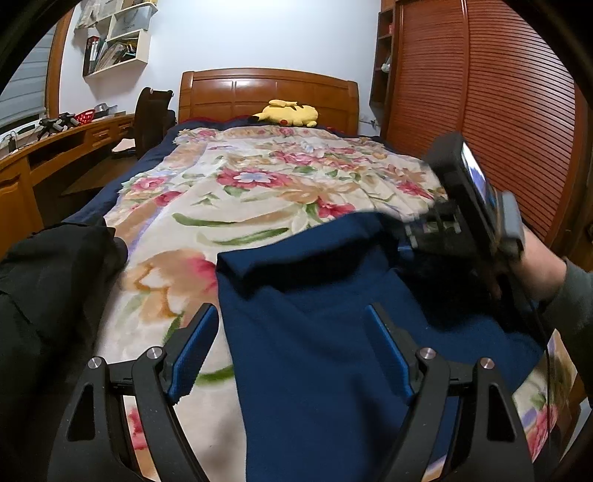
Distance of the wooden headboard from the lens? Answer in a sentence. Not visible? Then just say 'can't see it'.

The distance from the camera to the wooden headboard is 136.0cm.

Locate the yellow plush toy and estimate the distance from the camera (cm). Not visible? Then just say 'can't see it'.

289,112, 132.1cm

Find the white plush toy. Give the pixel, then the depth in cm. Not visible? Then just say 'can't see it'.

can't see it

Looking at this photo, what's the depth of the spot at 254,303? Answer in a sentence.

From the lens, the spot at 254,303 is about 21.3cm away.

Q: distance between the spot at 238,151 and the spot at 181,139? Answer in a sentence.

In the real scene, the spot at 238,151 and the spot at 181,139 are separated by 48.4cm, point to point.

